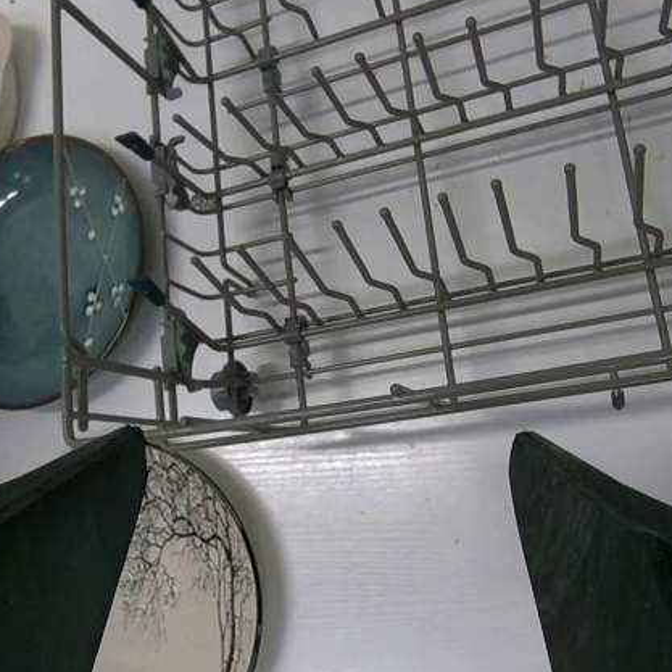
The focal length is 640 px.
**Which direction and how far sideways to align the fingertips with the grey branch-drawn plate at x=176, y=659?
a. right by 4.3 inches
b. left by 4.3 inches**
b

**What's the distance to the grey branch-drawn plate at x=176, y=659 from the camera position?
a. 51.9 inches
b. 35.4 inches
c. 16.5 inches
d. 24.2 inches**
c

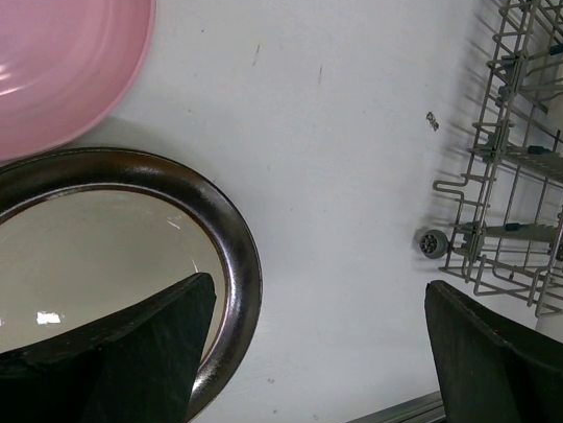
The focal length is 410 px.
**Which direction and how far sideways to align the fingertips with the small wheel at x=434, y=244?
a. right by 4.9 inches
b. left by 4.9 inches**
a

**What's the distance to the small wheel at x=434, y=244 from the camera position?
a. 86.0 inches
b. 40.7 inches
c. 9.1 inches
d. 19.2 inches**
d

